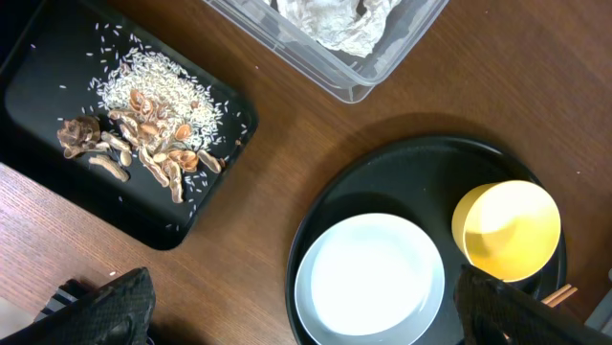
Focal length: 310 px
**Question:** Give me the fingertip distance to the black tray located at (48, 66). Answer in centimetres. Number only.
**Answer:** 39.0

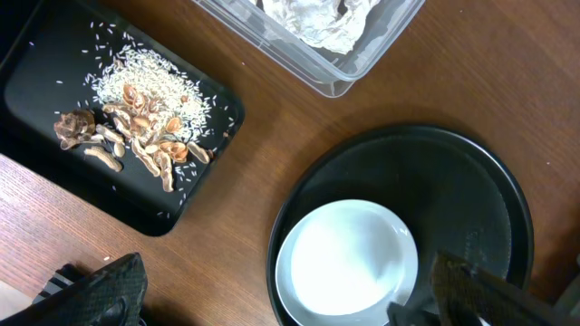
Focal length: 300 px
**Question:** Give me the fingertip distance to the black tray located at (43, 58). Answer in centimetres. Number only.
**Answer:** 39.3

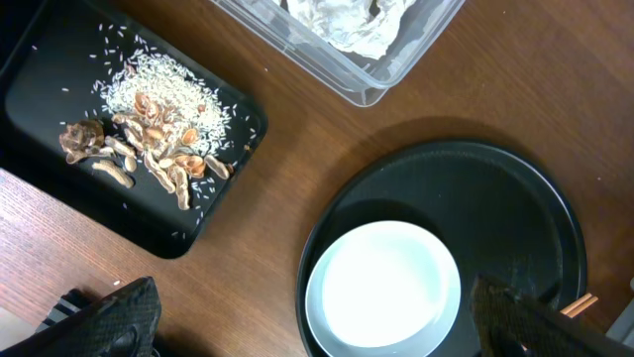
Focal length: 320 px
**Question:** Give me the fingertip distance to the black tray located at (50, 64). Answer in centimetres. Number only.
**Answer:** 39.1

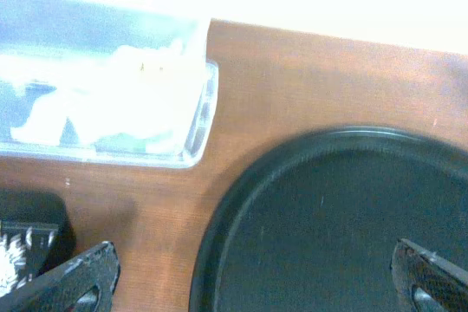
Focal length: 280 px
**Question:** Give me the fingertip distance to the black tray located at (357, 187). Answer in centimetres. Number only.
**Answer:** 22.0

